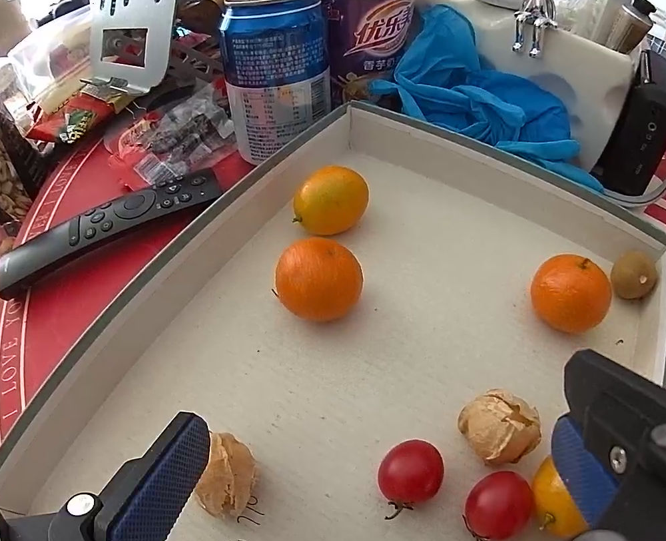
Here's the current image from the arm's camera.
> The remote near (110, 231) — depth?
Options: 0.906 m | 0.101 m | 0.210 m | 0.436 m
0.210 m
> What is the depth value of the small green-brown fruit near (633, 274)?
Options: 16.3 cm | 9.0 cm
16.3 cm
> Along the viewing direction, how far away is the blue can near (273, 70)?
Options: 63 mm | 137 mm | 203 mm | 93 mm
203 mm
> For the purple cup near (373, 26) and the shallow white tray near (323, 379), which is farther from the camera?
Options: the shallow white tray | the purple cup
the purple cup
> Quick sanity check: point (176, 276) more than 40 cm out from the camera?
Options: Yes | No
No
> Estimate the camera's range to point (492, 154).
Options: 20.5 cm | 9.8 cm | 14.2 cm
20.5 cm
